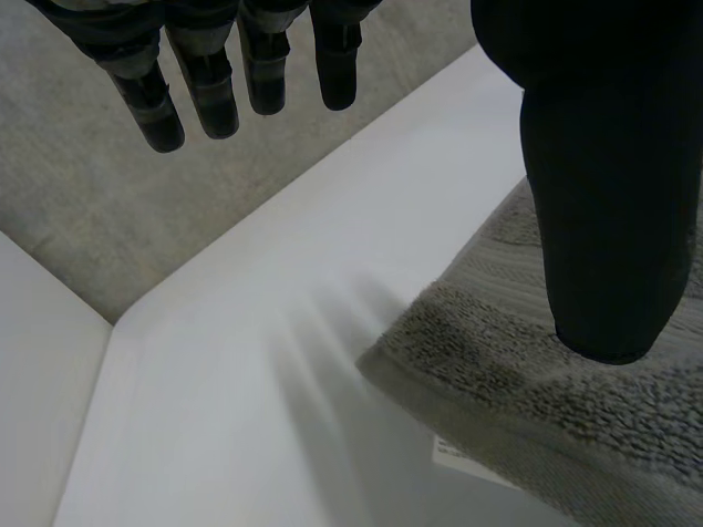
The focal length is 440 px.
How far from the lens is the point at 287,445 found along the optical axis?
0.842 ft

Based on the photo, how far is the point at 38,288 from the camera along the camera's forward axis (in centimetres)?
51.9

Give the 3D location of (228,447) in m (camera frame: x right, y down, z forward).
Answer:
(-0.080, 0.121, 0.282)

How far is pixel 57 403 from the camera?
410 millimetres

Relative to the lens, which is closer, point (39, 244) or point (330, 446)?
point (330, 446)

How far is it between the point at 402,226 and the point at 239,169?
0.330 meters

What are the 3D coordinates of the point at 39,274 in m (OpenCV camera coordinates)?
(-0.393, 0.013, 0.543)

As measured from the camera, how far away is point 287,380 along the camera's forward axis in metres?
0.307

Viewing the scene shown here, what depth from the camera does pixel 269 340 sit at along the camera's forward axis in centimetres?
36.0

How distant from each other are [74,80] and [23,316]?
287 mm

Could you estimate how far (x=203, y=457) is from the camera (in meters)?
0.288

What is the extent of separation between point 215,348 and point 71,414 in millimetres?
160

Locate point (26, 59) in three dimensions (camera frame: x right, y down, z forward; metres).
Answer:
(-0.378, -0.237, 0.503)

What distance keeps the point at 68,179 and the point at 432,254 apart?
492 mm

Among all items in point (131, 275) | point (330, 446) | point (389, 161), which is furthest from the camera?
point (131, 275)

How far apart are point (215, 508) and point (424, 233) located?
0.809 feet

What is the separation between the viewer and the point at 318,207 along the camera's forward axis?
52.7 cm

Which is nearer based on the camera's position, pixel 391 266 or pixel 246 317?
pixel 391 266

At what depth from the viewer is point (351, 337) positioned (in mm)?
309

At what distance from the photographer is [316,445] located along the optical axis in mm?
245

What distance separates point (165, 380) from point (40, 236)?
0.321 metres

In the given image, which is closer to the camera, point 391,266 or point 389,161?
point 391,266

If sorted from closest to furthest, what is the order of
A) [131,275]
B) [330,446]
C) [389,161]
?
[330,446] < [389,161] < [131,275]
